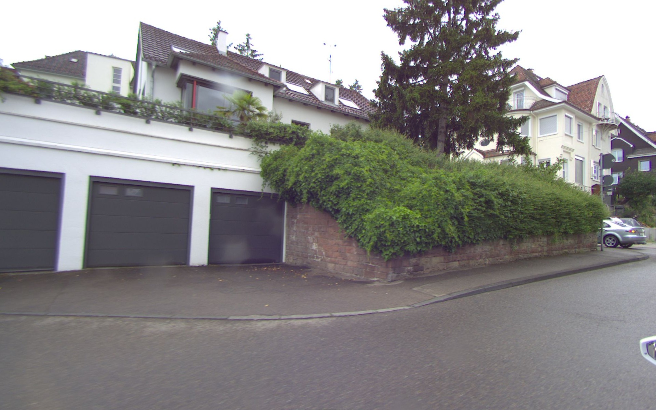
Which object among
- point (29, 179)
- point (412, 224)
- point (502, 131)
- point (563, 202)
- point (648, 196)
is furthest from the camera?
point (648, 196)

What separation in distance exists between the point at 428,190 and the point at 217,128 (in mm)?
7137

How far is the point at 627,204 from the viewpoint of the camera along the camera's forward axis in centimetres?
3101

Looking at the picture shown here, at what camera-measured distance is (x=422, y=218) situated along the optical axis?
7.73 metres

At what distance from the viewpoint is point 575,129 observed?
3135cm

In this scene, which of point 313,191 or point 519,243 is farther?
point 519,243

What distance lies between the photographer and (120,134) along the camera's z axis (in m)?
9.48

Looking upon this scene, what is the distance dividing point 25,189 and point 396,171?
31.0ft

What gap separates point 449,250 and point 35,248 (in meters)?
10.4

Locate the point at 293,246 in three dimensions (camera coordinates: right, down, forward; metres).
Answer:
(-1.23, 1.27, 11.29)

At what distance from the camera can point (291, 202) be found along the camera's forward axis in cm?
1141

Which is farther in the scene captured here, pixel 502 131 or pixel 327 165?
pixel 502 131

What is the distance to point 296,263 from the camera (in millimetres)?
11086

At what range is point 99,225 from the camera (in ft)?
30.0

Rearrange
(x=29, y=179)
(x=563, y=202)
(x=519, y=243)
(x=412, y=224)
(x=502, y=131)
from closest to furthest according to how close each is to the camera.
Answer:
(x=412, y=224) → (x=29, y=179) → (x=519, y=243) → (x=563, y=202) → (x=502, y=131)

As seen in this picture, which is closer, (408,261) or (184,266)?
(408,261)

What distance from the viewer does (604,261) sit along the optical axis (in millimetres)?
10261

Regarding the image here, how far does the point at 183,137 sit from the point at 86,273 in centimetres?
452

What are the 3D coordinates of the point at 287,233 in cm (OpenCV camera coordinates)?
(-149, 89, 1170)

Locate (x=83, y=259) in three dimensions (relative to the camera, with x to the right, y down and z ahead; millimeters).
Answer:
(-6530, 1309, 8899)

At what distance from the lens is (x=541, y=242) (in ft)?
36.8

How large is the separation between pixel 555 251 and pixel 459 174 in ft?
19.1

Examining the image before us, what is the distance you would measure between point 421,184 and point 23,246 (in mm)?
9881
